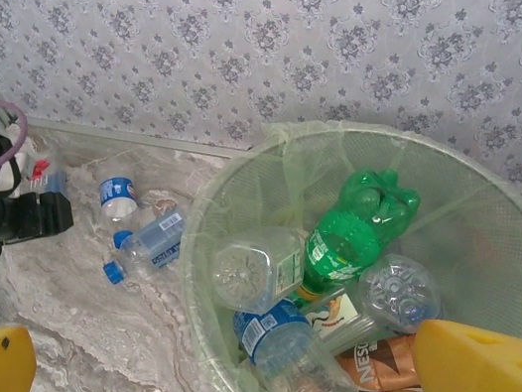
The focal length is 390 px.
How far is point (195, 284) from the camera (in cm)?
27.5
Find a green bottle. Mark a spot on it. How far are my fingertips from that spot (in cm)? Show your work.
Where the fingertips would meet: pixel (224, 342), depth ≈ 9.3 cm
Green bottle: pixel (373, 210), depth ≈ 30.5 cm
Forward = object depth - fingertip depth = 30.5 - 9.3 = 21.2 cm
Right of the fingertips ≈ 12.1 cm
Down from the fingertips ≈ -2.4 cm
Straight-line distance = √(forward² + right² + down²) = √(21.2² + 12.1² + (-2.4)²) = 24.5 cm
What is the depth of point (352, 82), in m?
0.566
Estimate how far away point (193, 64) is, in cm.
62.6
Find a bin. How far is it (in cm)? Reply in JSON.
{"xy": [470, 232], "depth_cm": 33.0}
